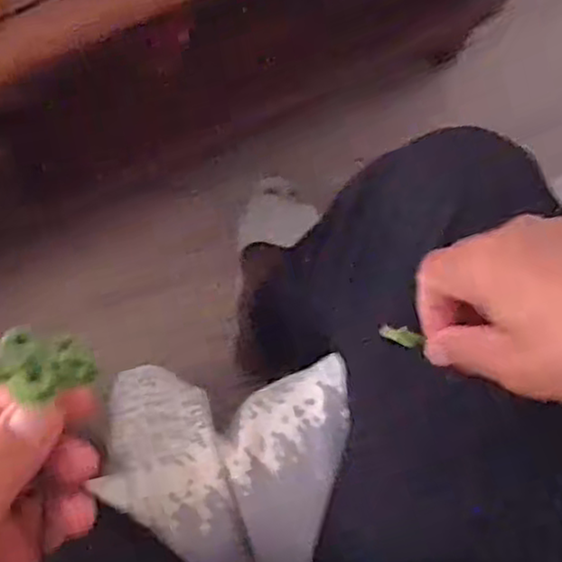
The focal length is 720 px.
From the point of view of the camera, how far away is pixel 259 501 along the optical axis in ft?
1.610

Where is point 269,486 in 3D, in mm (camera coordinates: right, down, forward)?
(-9, 141, 493)

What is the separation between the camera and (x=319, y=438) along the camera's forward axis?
1.629ft

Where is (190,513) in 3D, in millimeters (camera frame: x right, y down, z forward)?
(-62, 156, 477)

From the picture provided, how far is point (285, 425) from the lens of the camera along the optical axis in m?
0.505

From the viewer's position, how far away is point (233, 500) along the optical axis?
486mm

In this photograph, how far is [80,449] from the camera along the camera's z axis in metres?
0.276

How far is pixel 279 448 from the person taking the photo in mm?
499

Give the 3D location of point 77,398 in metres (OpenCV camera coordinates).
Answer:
(-0.080, 0.046, 0.272)

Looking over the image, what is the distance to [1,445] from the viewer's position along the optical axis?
0.247m

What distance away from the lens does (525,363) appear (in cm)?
33.4

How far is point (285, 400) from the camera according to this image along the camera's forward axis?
531mm
